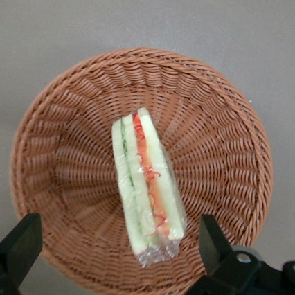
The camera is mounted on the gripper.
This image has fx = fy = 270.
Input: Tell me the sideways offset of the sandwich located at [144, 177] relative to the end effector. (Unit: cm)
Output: right: 1.4 centimeters
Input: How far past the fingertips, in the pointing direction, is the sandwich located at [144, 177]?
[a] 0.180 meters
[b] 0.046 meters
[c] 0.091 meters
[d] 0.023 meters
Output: c
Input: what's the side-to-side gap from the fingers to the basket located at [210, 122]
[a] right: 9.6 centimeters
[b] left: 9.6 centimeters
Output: a
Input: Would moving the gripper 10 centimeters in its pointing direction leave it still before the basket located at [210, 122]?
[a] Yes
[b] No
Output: a
